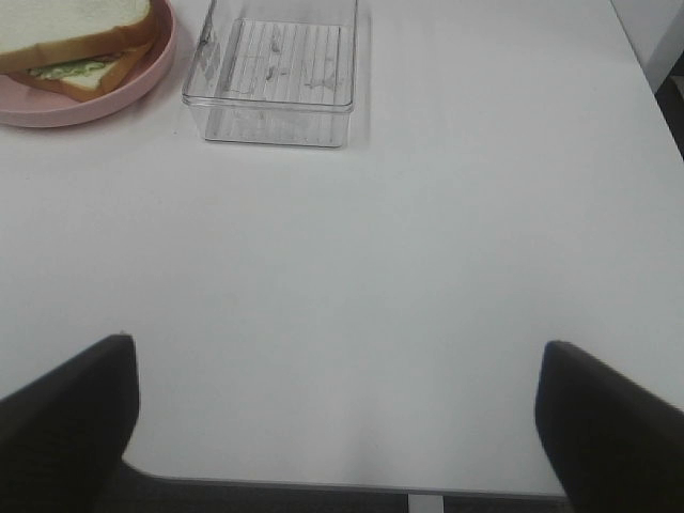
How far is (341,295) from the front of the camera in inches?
14.60

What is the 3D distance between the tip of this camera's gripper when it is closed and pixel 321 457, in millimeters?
214

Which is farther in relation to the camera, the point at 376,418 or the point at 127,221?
the point at 127,221

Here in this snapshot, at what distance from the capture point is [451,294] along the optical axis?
1.228ft

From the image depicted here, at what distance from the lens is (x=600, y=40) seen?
1.779ft

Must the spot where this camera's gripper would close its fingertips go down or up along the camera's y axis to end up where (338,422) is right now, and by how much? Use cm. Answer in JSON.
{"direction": "down", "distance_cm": 8.1}

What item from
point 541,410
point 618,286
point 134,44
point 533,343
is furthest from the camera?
point 134,44

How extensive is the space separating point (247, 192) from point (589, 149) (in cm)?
29.0

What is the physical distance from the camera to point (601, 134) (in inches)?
18.42

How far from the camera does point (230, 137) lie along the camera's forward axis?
0.440 metres

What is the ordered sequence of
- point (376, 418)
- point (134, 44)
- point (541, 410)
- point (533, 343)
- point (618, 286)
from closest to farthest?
point (541, 410), point (376, 418), point (533, 343), point (618, 286), point (134, 44)

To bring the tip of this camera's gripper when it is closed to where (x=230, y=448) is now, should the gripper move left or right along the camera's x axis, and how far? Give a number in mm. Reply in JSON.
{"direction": "left", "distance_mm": 65}

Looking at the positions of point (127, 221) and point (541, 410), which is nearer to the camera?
point (541, 410)

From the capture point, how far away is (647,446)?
0.085 m

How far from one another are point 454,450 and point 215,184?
10.18 inches

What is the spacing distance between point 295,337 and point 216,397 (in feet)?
0.200

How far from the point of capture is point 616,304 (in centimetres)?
37.5

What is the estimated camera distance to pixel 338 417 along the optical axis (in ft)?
1.064

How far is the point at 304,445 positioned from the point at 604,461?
243 millimetres

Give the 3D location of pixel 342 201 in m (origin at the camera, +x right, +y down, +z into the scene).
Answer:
(0.000, -0.028, 0.417)

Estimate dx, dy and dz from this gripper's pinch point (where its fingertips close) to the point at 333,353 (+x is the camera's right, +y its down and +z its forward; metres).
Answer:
(-0.006, 0.044, 0.227)

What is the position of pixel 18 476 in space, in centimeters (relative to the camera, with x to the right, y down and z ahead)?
(-4.6, 3.4, 7.6)

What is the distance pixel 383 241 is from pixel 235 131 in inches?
5.96

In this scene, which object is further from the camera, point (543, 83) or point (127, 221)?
point (543, 83)

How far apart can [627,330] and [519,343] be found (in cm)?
7.6

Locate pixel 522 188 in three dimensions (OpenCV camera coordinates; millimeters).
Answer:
(144, -39, 430)

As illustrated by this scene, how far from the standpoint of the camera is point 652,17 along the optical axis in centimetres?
51.9
